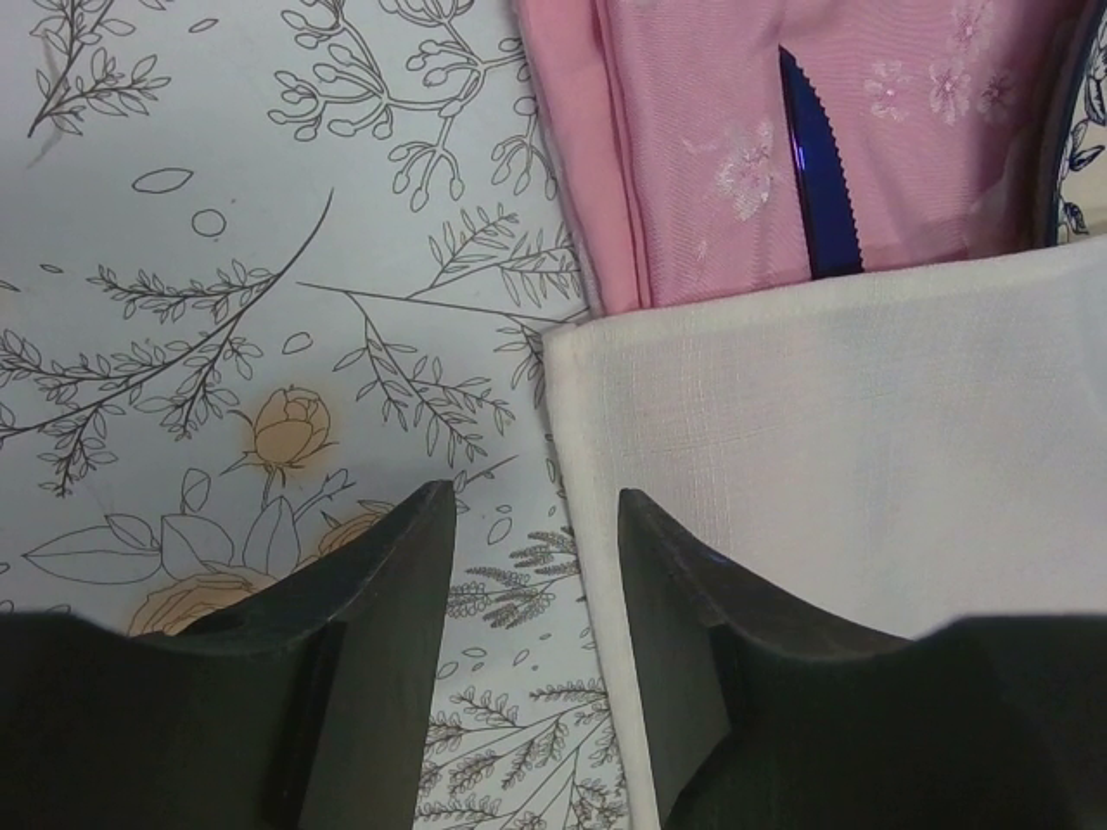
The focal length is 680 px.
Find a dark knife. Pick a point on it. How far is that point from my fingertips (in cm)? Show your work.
Where the fingertips would meet: at (533, 503), depth ~ 14.9 cm
Dark knife: at (820, 177), depth ~ 18.8 cm
Forward = object depth - fingertip depth = 18.8 - 14.9 = 3.9 cm
Right of the fingertips ~ 8.0 cm
Down from the fingertips ~ -8.6 cm
Distance = sqrt(forward**2 + right**2 + down**2) = sqrt(3.9**2 + 8.0**2 + (-8.6)**2) = 12.4 cm
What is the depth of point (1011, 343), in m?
0.21
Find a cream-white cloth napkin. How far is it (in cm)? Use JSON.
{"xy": [886, 440], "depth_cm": 21.5}
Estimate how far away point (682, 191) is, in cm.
16.8
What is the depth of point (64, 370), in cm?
13.8
